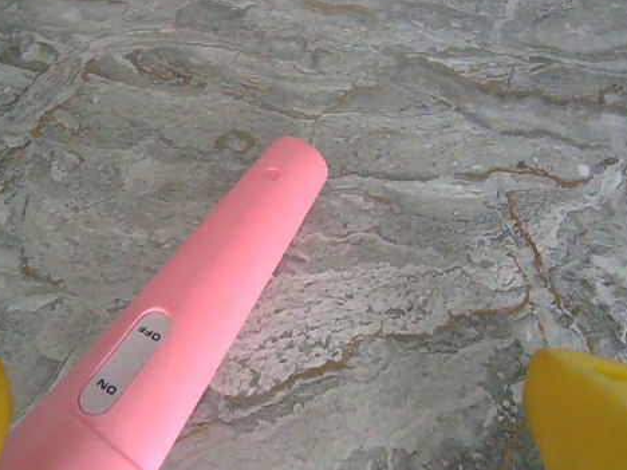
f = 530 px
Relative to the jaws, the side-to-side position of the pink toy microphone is thirty-two millimetres to the left.
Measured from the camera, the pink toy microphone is ninety-four millimetres away.
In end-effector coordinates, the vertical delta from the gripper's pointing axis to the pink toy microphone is twelve millimetres down.
